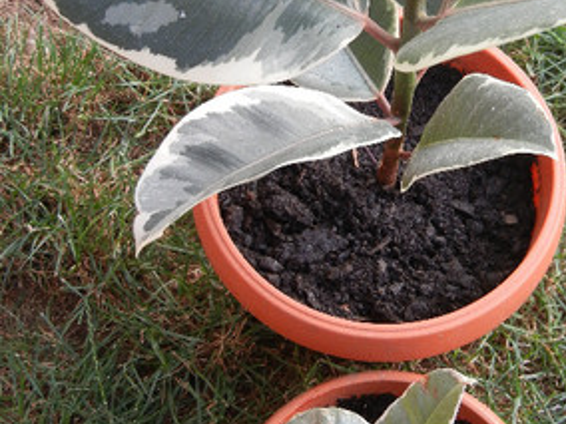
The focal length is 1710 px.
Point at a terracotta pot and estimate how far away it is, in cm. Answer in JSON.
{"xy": [401, 333], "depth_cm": 100.3}
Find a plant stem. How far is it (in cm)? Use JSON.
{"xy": [405, 76], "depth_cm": 98.8}
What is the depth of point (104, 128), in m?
1.291
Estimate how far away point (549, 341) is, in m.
1.223
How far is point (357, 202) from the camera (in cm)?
108.6
